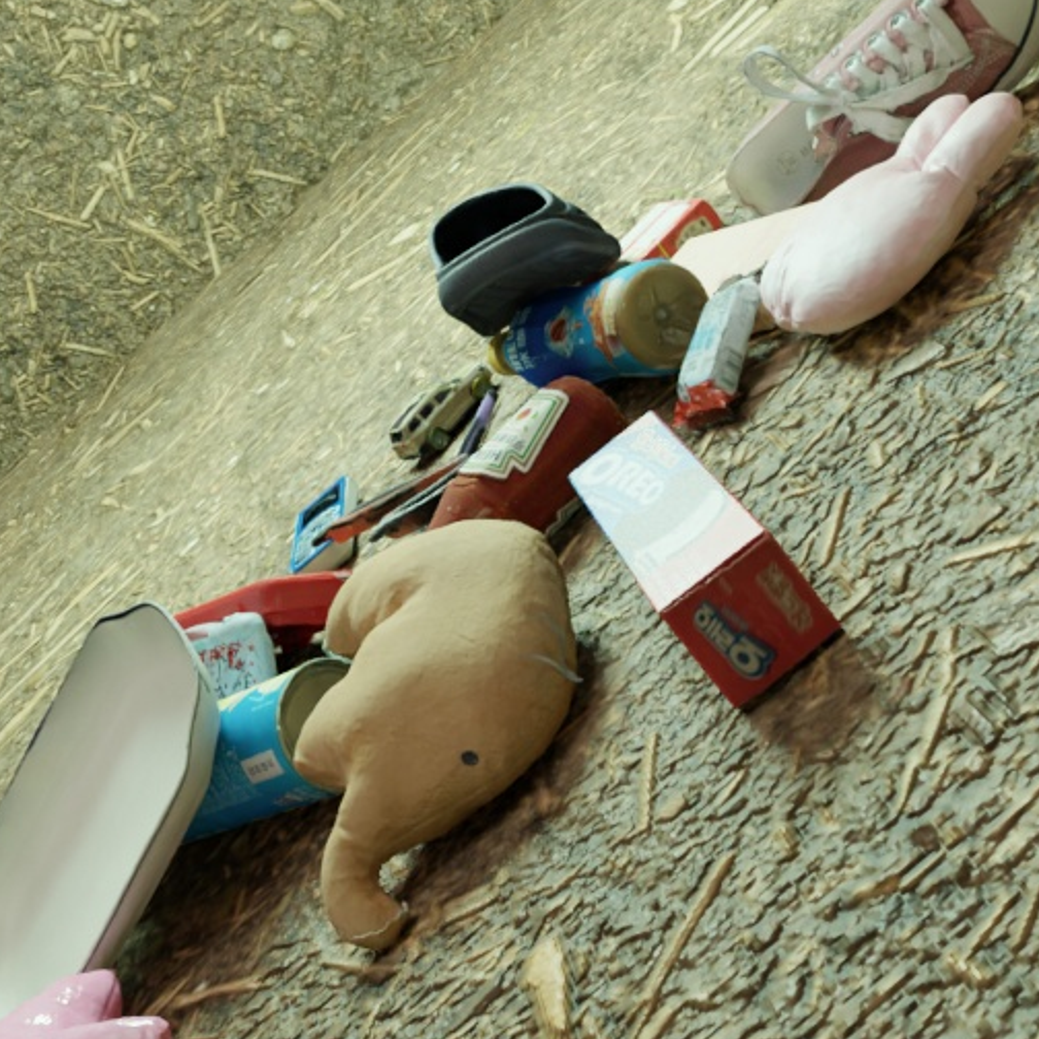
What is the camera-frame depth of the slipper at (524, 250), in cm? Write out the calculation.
Edge pixels: (439, 304), (595, 220)
True span across the line of sight ≈ 11.2 cm
Apparent span = √((595 − 439)² + (304 − 220)²) = 177 px
Focal length ≈ 1890 px
Depth = focal length × true span / apparent span = 1890 × 11.2 / 177 = 119.6 cm
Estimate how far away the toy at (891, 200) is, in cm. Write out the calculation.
Edge pixels: (773, 320), (1023, 111)
True span across the line of sight ≈ 16.6 cm
Apparent span = √((1023 − 773)² + (320 − 111)²) = 326 px
Depth = focal length × true span / apparent span = 1890 × 16.6 / 326 = 96.2 cm
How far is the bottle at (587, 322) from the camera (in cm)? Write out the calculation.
Edge pixels: (494, 338), (697, 322)
True span across the line of sight ≈ 12.3 cm
Apparent span = √((697 − 494)² + (338 − 322)²) = 204 px
Depth = focal length × true span / apparent span = 1890 × 12.3 / 204 = 114.0 cm
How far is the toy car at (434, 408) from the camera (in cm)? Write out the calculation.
Edge pixels: (396, 456), (490, 367)
True span across the line of sight ≈ 9.2 cm
Apparent span = √((490 − 396)² + (456 − 367)²) = 129 px
Depth = focal length × true span / apparent span = 1890 × 9.2 / 129 = 134.8 cm
